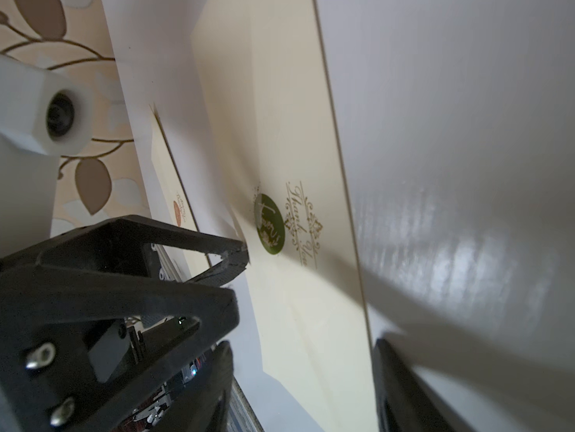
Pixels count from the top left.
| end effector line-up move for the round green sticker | left 1.8 centimeters; up 2.1 centimeters |
